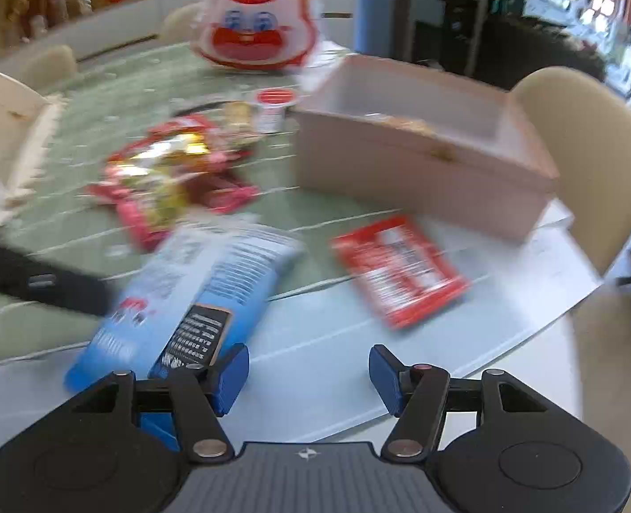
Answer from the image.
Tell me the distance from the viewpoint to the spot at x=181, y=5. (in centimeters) Approx. 98.2 cm.
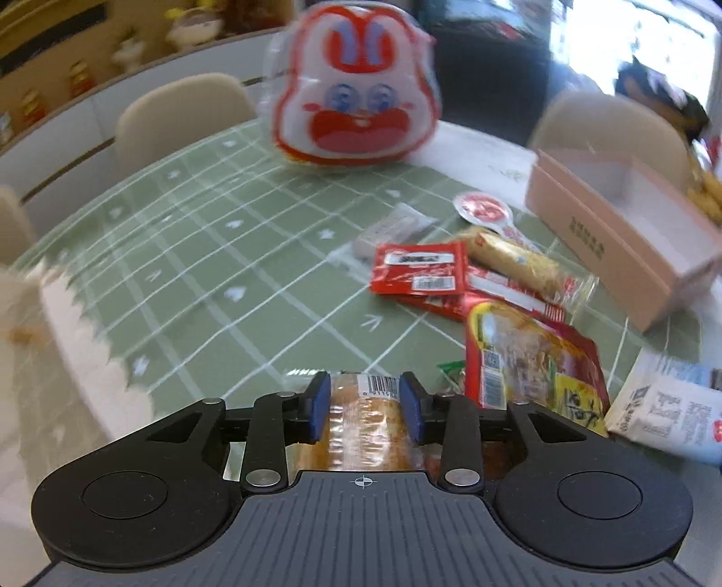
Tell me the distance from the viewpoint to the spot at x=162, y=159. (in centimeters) Approx. 40.5 cm.
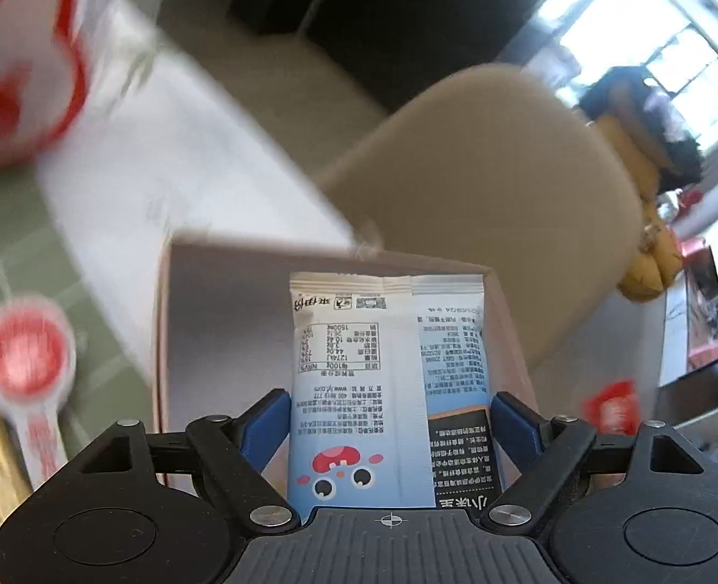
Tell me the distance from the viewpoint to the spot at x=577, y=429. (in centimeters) Approx. 8.6 cm.
